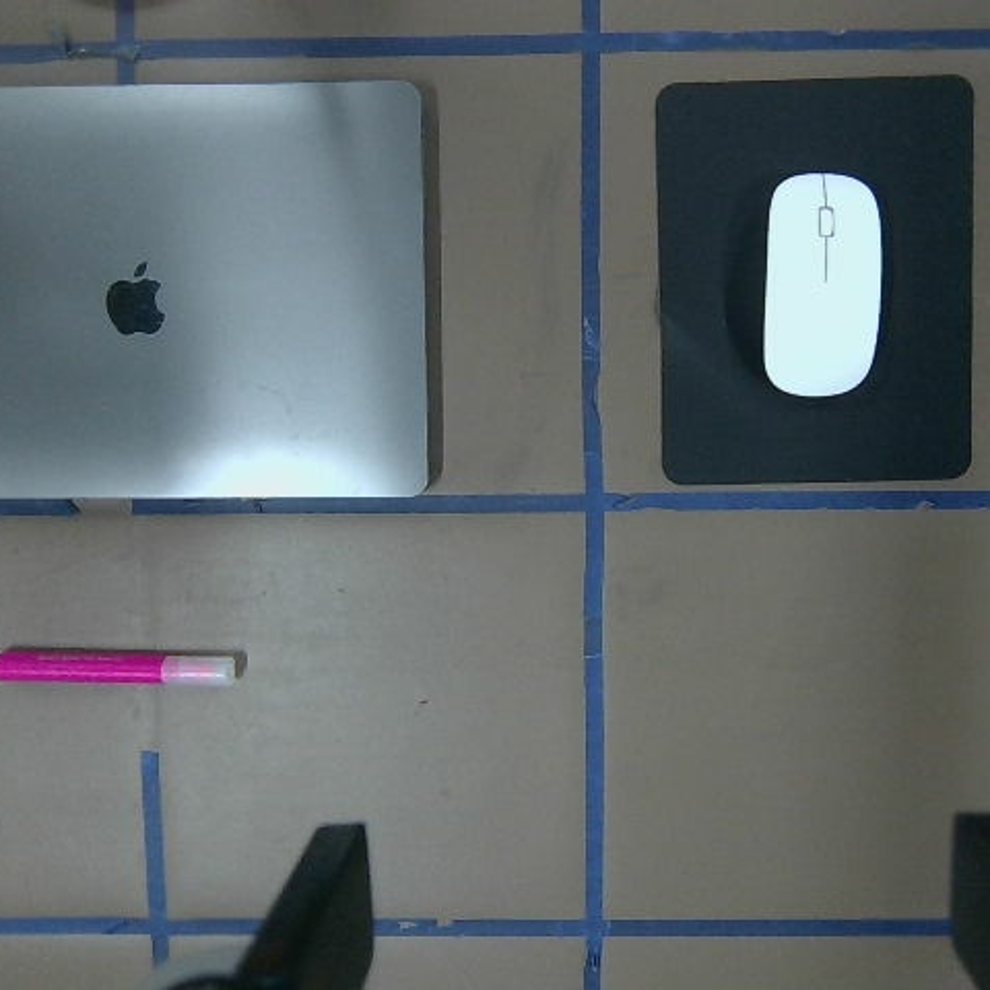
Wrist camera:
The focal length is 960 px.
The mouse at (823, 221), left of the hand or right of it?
Right.
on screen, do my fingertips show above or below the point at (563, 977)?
Above.
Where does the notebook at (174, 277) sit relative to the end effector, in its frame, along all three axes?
Left: 0.228 m, up: 0.133 m, forward: 0.359 m.
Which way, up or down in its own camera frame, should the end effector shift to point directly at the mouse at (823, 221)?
Up.
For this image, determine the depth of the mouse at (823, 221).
0.484 m.
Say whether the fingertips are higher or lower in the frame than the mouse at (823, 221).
Lower.
